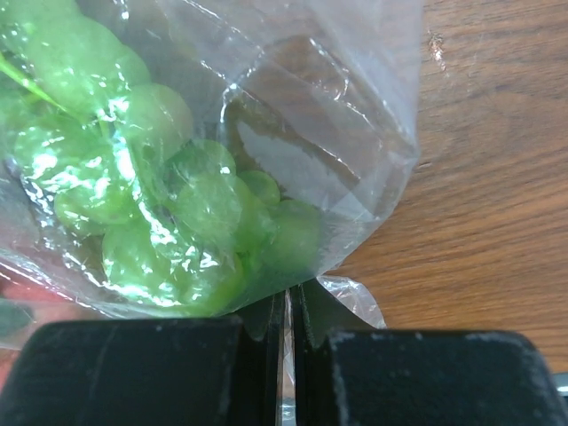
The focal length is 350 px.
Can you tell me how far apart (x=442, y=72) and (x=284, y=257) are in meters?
0.072

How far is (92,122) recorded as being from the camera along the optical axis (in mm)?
94

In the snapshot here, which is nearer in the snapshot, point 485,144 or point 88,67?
point 88,67

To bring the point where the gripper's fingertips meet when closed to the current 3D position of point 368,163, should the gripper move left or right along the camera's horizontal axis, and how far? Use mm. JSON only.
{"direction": "right", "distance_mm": 28}

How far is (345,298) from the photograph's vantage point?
165 mm

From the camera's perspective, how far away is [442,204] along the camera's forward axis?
5.18 inches

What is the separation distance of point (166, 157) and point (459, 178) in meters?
0.099

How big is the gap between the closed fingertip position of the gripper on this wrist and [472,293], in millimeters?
91

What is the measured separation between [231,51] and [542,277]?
163 mm

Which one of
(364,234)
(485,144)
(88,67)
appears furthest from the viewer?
(364,234)

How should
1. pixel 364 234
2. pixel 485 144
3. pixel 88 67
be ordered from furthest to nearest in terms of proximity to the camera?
1. pixel 364 234
2. pixel 485 144
3. pixel 88 67

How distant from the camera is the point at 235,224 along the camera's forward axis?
10.0cm

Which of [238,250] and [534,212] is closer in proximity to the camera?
[238,250]

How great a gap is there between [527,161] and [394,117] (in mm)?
51

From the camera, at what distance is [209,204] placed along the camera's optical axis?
9.6 centimetres

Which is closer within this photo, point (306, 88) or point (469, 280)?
point (306, 88)

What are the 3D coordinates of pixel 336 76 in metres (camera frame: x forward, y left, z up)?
(0.105, -0.014, 0.043)

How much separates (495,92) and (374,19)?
0.145ft

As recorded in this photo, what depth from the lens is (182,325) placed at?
3.4 centimetres

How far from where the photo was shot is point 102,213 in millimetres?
98

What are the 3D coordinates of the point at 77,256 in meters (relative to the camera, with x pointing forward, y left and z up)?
(0.121, 0.074, -0.013)

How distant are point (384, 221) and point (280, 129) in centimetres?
5.5

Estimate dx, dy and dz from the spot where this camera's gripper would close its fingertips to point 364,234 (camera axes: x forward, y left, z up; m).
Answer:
(-0.009, -0.031, 0.011)

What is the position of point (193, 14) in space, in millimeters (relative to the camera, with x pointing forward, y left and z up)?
(93, 27, 55)

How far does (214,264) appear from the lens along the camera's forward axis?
3.93 inches

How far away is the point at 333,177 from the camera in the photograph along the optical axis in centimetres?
12.5
